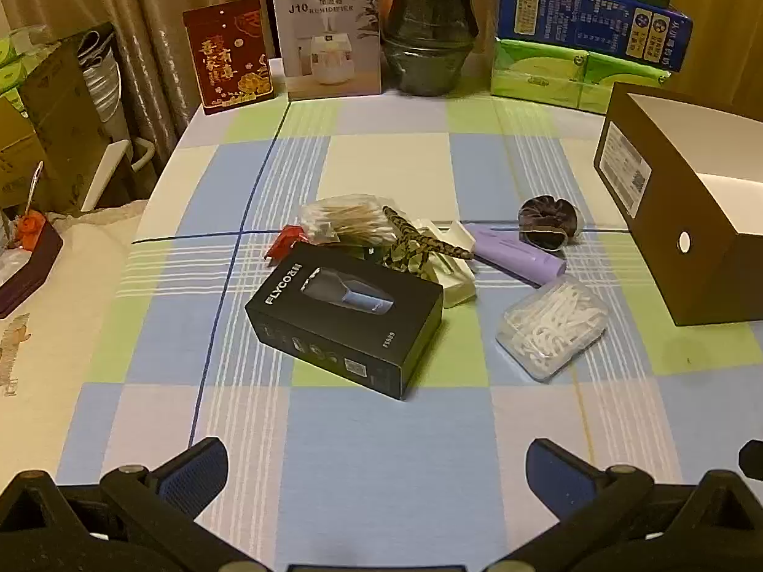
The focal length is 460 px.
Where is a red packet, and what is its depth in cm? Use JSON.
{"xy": [224, 32], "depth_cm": 47.7}
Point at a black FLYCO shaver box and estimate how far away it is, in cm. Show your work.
Position in the image: (347, 315)
Edges: (321, 367), (365, 260)
Apparent span = √((365 − 321)² + (367 − 260)²) = 116 px
Real span ≈ 8.7 cm
Depth = focal length × real span ÷ apparent span = 460 × 8.7 ÷ 116 = 34.5 cm
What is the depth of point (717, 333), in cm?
34.3
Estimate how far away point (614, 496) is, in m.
0.080
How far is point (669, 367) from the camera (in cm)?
32.7
